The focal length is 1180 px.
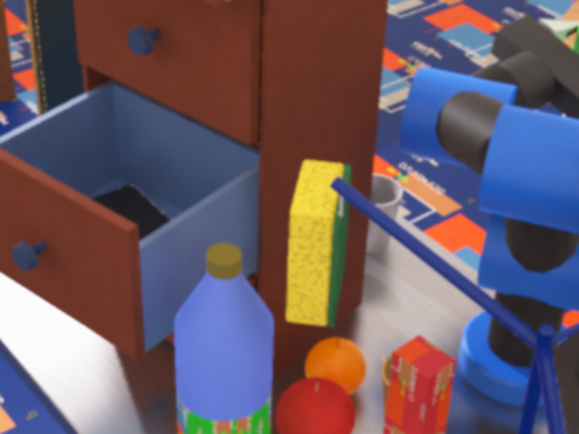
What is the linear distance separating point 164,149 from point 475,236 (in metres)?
1.570

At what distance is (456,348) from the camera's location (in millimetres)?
1373

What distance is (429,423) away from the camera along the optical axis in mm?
1116

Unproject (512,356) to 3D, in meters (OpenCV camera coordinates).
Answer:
(0.245, 0.153, 1.296)

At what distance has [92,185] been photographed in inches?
51.32

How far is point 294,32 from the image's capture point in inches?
42.36

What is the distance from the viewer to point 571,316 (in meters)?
2.505

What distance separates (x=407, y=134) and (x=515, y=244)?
0.211 m

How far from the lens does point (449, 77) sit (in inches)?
52.33

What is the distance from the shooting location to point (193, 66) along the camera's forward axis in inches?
43.61

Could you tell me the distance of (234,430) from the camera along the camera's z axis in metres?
1.073

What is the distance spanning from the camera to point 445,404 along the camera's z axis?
3.679ft

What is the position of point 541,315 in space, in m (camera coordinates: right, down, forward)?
(0.268, 0.105, 1.254)

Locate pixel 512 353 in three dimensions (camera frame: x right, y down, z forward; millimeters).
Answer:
(245, 150, 1294)
